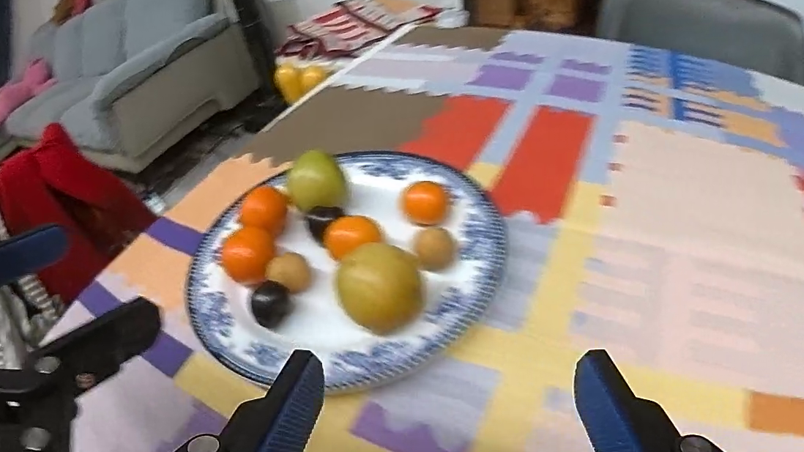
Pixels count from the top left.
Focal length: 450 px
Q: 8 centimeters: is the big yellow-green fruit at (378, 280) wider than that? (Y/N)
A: N
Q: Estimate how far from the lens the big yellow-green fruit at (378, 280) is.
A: 0.227 meters
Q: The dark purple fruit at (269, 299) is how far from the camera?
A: 0.246 meters
